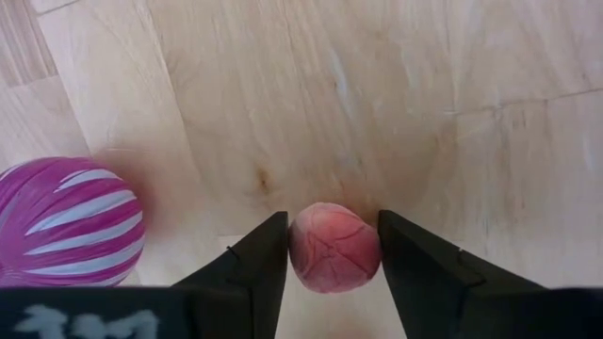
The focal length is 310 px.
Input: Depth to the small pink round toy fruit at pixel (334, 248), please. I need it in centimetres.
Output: I'd say 9.1 cm.
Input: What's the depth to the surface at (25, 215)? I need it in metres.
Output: The camera is 0.092 m from the surface at (25, 215).
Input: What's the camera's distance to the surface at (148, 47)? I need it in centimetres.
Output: It's about 10.8 cm away.
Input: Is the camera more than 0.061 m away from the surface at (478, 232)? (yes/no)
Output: yes
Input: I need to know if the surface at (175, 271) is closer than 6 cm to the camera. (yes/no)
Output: no
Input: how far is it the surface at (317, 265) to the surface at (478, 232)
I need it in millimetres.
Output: roughly 58 mm
